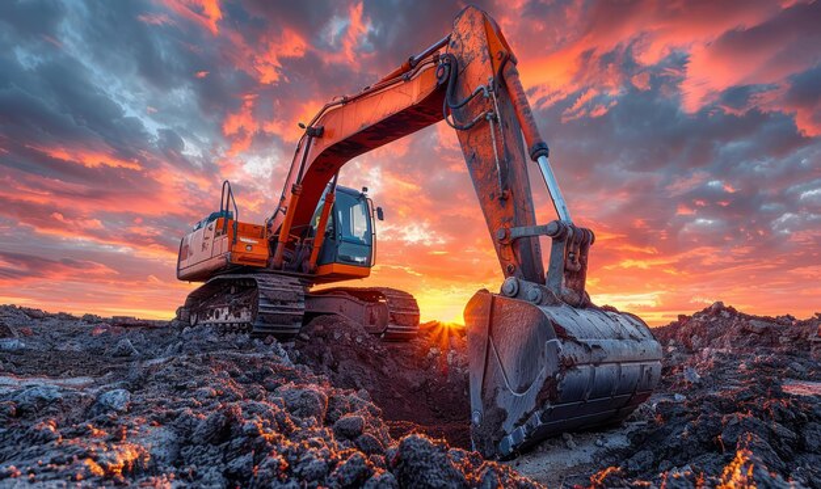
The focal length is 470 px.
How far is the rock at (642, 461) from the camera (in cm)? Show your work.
Endpoints: (627, 461), (654, 461)
Real size ≈ 17.3 cm
Size in pixels = 654 - 627 = 27 px
Depth = focal length * real size / size in pixels = 470 * 17.3 / 27 = 301.1 cm
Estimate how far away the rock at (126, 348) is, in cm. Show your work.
Endpoints: (112, 352), (139, 352)
Real size ≈ 37.2 cm
Size in pixels = 139 - 112 = 27 px
Depth = focal length * real size / size in pixels = 470 * 37.2 / 27 = 647.6 cm
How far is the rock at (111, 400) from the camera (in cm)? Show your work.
Endpoints: (96, 400), (130, 400)
Real size ≈ 19.7 cm
Size in pixels = 130 - 96 = 34 px
Depth = focal length * real size / size in pixels = 470 * 19.7 / 34 = 272.3 cm
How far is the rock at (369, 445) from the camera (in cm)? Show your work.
Endpoints: (357, 437), (384, 453)
Real size ≈ 16.8 cm
Size in pixels = sqrt((384 - 357)^2 + (453 - 437)^2) = 31 px
Depth = focal length * real size / size in pixels = 470 * 16.8 / 31 = 254.7 cm
